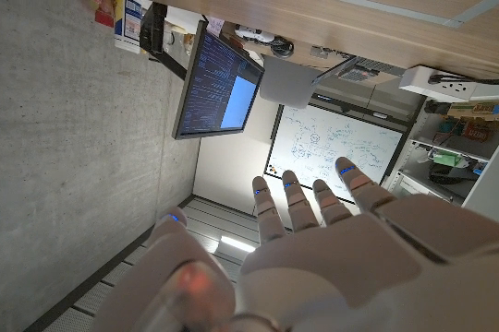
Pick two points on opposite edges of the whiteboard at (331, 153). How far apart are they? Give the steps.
True size ~ 114.9 cm
Endpoints: (275, 136), (385, 170)
Size in the image = sqrt((385 - 275)**2 + (170 - 136)**2) = 115 px
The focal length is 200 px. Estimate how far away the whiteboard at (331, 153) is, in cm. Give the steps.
Depth = focal length * true size / size in the image = 200 * 114.9 / 115 = 199.8 cm
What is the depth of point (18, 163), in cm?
87.5
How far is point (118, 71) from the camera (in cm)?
121.3
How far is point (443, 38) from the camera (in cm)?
35.5
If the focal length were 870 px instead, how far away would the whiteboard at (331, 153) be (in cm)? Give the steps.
Depth = focal length * true size / size in the image = 870 * 114.9 / 115 = 869.2 cm
